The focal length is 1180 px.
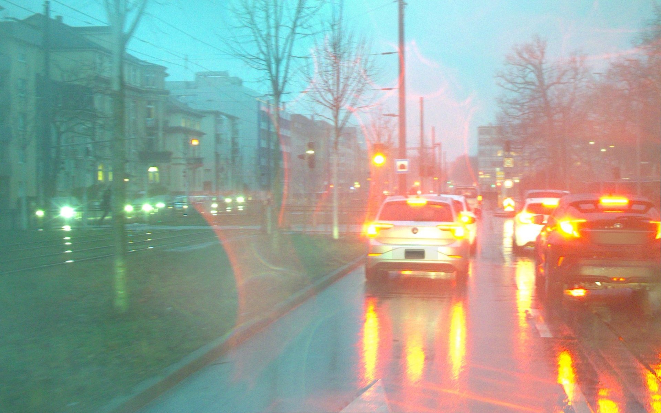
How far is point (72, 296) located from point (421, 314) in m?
5.76

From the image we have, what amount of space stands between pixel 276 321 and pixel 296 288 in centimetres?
367

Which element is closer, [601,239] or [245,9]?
[601,239]

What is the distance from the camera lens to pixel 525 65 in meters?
68.6

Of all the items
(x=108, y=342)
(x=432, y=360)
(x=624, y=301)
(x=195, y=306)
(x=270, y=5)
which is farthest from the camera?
(x=270, y=5)

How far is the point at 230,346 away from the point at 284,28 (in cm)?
1277

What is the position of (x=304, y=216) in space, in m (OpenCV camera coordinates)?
(-0.79, 0.48, 39.14)

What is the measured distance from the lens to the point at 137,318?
12.6m

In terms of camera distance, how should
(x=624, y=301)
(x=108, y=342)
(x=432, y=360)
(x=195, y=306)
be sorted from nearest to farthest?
(x=108, y=342) < (x=195, y=306) < (x=624, y=301) < (x=432, y=360)

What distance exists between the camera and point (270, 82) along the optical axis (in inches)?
877

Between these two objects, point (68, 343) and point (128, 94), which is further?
point (128, 94)

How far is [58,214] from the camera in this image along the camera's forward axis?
5164 centimetres

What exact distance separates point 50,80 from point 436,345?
93.4 feet

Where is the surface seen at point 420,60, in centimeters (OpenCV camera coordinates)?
(382, -589, 4912)

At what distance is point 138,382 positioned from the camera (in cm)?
866

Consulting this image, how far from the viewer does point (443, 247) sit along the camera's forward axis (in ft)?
61.9

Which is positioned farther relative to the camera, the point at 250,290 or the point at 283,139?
the point at 283,139

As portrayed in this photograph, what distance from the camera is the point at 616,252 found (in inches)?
605

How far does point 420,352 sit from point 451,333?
57cm

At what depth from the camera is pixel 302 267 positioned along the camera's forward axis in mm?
21360

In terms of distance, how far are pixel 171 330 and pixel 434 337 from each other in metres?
7.71

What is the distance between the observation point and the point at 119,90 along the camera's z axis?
1273 centimetres

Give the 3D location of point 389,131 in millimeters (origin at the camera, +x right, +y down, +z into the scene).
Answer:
(2556, -2968, 49564)
